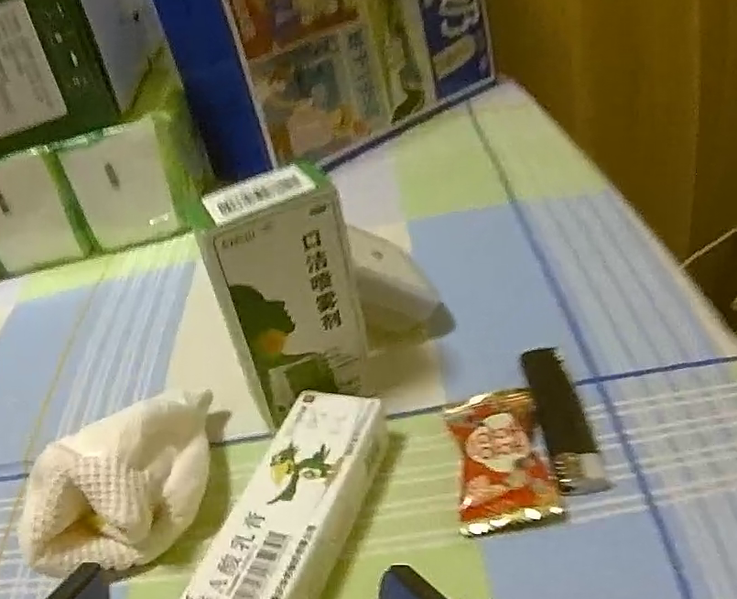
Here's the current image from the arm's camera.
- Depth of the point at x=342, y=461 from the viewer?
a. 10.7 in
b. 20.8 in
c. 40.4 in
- a
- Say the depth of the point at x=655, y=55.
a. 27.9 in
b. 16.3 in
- a
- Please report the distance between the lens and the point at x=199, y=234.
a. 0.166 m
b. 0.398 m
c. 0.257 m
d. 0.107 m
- c
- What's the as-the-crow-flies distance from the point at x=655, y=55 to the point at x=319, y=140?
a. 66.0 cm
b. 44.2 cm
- b
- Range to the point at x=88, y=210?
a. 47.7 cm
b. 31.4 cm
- a
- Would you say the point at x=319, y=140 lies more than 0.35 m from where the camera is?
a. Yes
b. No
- a
